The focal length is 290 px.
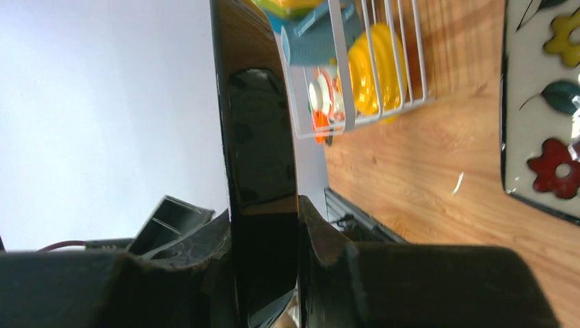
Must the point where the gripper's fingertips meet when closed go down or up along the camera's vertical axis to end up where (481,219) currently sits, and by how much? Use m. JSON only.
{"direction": "down", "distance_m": 0.038}

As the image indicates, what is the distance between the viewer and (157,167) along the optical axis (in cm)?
85.1

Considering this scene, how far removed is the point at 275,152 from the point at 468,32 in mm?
261

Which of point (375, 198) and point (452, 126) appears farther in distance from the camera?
point (375, 198)

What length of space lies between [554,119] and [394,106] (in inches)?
6.68

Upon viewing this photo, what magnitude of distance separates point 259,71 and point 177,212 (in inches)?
8.14

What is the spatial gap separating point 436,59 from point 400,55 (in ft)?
0.122

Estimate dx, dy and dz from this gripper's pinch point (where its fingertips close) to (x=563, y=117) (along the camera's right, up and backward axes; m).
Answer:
(0.180, 0.046, -0.034)

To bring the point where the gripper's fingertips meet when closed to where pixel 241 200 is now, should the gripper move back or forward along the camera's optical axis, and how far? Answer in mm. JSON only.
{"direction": "back", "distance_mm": 55}

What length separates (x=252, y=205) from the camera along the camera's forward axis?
0.313 feet

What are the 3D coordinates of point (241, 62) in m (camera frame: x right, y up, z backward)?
(-0.015, 0.032, -0.094)

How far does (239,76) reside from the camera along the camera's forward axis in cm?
9.3

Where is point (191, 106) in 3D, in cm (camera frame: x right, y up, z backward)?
(-27.3, 16.1, -84.0)

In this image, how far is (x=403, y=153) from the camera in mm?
410

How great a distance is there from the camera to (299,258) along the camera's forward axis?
10.3cm

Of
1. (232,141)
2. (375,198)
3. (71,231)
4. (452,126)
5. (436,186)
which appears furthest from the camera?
(71,231)

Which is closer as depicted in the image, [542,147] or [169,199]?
[542,147]

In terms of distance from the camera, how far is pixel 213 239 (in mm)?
84

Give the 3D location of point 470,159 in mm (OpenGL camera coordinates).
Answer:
(180, 3, -286)

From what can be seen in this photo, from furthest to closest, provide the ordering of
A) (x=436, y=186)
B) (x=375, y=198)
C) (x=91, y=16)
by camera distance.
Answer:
(x=91, y=16) → (x=375, y=198) → (x=436, y=186)

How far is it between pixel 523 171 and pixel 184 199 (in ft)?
2.694

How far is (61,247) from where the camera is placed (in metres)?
0.782

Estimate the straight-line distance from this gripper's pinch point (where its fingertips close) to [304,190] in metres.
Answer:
0.775

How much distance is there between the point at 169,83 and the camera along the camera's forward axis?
0.825 metres

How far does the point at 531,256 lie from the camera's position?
0.776ft

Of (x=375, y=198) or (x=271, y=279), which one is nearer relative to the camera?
(x=271, y=279)

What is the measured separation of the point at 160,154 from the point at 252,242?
32.73 inches
